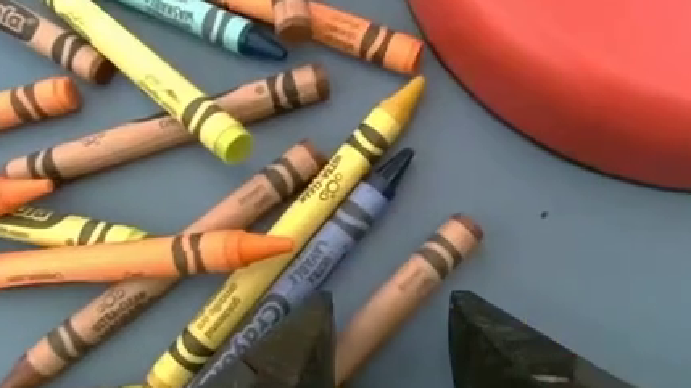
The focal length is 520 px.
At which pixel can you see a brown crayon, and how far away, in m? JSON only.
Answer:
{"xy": [406, 292], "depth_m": 0.110}

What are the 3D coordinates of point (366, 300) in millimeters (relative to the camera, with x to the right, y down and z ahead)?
(5, 24, 116)

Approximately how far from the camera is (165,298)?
0.120 metres

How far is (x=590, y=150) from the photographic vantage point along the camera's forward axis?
11.5cm

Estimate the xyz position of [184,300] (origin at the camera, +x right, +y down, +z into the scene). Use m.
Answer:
(-0.037, 0.024, 0.119)

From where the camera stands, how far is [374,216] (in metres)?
0.119

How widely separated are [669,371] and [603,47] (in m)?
0.068

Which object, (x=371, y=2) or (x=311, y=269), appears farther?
(x=371, y=2)

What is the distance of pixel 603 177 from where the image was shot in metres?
0.119

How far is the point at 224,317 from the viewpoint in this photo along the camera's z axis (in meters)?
0.110

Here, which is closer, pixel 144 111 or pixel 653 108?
pixel 653 108

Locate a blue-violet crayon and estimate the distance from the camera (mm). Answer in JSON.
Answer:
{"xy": [313, 256], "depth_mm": 114}

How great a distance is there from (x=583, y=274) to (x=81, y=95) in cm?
13.0

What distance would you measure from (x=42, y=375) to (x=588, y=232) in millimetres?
125

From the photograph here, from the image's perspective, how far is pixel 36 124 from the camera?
13.5cm

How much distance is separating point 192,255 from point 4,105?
0.067 m

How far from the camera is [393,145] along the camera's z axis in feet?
0.412

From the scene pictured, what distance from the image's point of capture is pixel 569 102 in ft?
0.349

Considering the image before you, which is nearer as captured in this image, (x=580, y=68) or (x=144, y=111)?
(x=580, y=68)
